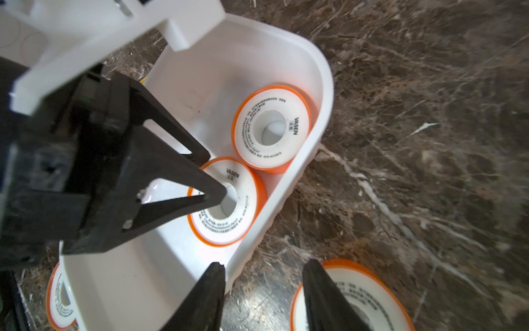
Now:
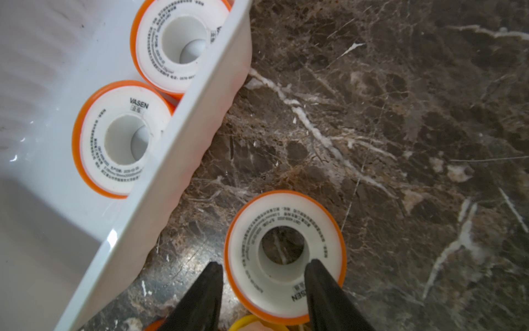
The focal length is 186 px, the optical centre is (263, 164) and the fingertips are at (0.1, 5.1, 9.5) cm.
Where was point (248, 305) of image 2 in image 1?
out of view
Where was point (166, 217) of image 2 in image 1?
[243, 266]
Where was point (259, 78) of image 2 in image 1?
[326, 152]
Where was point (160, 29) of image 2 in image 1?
[252, 119]
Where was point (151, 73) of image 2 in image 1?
[243, 151]
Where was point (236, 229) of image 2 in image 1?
[301, 294]
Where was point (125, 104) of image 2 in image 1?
[223, 173]
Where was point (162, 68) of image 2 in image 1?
[251, 148]
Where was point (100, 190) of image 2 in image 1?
[199, 236]
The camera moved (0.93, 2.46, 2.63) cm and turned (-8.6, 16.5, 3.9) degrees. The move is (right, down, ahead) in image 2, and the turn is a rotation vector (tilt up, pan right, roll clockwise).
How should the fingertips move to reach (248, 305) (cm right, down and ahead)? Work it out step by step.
Match in image 1: out of view, so can't triangulate
Depth ~ 11.1 cm
Right of the camera ~ -0.9 cm
Down from the camera ~ 7.9 cm
Offset = (right, down, depth) - fingertips = (-0.9, 7.9, 11.1) - (0.1, 5.1, 9.5) = (-1.0, 2.8, 1.6) cm
Between the fingers? no
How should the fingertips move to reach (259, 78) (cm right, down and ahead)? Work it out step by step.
Match in image 1: (326, 152)
Lens distortion: small, but non-square pixels can throw off triangulation
Depth ~ 14.4 cm
Right of the camera ~ -0.3 cm
Down from the camera ~ -6.2 cm
Offset = (right, down, depth) - fingertips = (-0.3, -6.2, 14.4) - (0.1, 5.1, 9.5) = (-0.4, -11.3, 4.9) cm
Between the fingers? no
